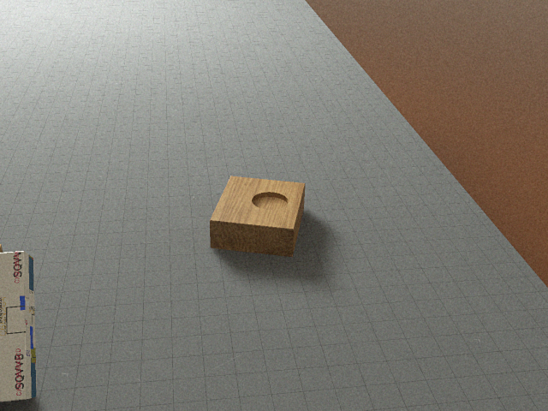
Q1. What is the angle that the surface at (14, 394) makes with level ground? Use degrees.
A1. 47

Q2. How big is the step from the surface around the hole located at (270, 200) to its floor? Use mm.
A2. 5

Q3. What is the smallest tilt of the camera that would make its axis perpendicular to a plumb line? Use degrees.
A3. 30

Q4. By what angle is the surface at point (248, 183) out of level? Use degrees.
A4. 0

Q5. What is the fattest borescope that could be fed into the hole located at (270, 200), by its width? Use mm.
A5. 32

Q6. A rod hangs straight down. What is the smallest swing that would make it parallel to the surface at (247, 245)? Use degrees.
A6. 0

